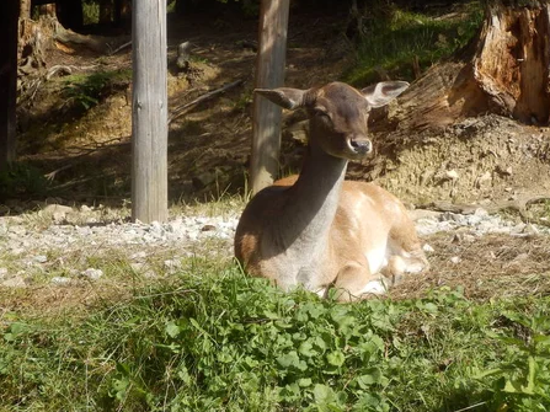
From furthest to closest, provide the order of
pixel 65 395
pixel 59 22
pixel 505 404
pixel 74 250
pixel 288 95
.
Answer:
pixel 59 22 → pixel 74 250 → pixel 288 95 → pixel 65 395 → pixel 505 404

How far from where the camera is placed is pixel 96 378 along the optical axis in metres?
6.31

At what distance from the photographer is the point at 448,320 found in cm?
636

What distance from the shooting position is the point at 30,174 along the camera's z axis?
13.2m

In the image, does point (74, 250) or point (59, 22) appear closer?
point (74, 250)

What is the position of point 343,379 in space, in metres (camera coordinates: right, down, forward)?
(0.38, 0.95, 5.93)

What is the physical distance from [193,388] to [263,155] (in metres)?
5.67

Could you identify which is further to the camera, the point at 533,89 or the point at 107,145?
the point at 107,145

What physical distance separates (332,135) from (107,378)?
2.15 metres

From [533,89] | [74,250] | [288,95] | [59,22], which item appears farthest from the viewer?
[59,22]

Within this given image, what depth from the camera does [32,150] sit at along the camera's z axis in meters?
16.8

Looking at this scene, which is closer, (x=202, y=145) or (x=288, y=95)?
(x=288, y=95)

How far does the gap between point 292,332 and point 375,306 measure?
24.1 inches

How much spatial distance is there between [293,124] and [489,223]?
14.9ft

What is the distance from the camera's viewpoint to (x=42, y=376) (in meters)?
6.33

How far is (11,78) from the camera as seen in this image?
14.1 meters

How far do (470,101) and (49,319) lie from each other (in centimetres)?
593

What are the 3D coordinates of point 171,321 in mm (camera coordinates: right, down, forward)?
(-587, 657, 6190)

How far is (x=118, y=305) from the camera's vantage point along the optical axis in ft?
21.4

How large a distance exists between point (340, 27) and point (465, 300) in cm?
1207

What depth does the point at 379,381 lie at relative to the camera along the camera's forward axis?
5.88 meters

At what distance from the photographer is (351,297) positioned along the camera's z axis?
23.5 feet

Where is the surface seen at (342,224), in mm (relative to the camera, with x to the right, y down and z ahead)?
(507, 138, 8108)
